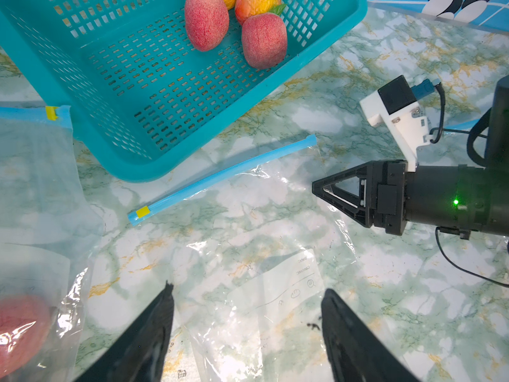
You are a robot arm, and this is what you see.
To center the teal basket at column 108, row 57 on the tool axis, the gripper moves 7.6 in left and 3.8 in up.
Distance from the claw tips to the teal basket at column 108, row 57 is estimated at 13.8 in.
